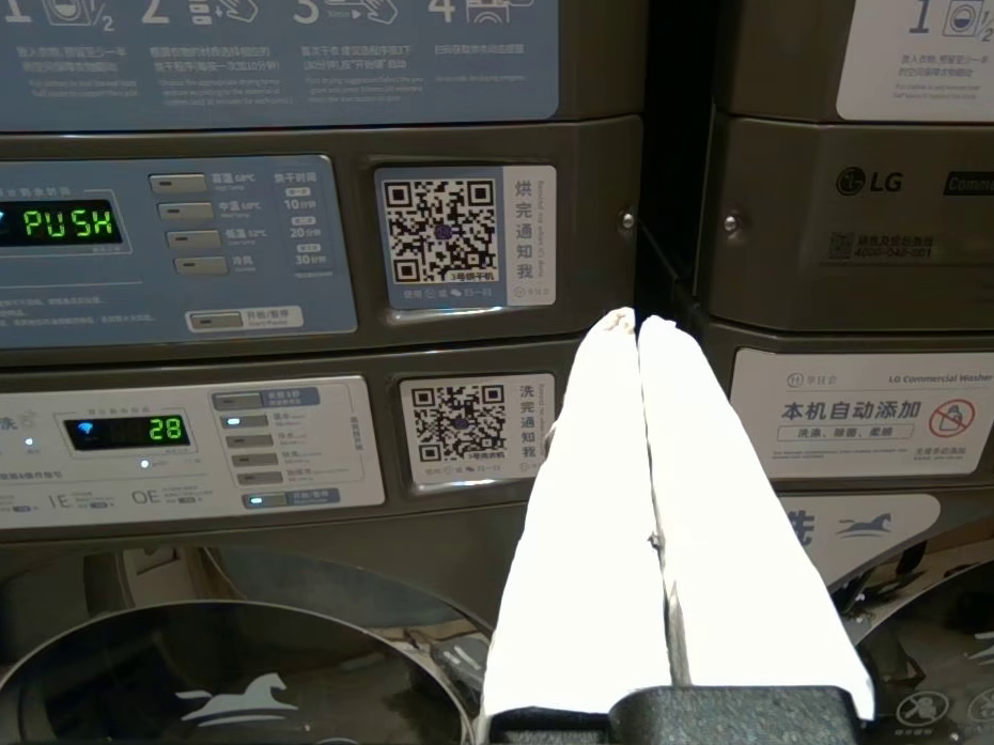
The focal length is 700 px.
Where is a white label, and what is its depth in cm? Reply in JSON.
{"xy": [883, 413], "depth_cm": 49.2}
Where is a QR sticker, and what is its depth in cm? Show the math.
Pixel: (440, 210)
Endpoints: (387, 232), (497, 228)
Span in pixels = √((497 - 387)² + (232 - 228)²) = 110 px
Real span ≈ 6.3 cm
Distance from the camera = focal length × real span / span in pixels = 700 × 6.3 / 110 = 40.1 cm
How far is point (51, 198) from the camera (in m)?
0.365
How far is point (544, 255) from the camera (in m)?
0.421
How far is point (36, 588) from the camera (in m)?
0.528
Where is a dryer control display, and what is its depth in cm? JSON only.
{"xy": [131, 455], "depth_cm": 45.5}
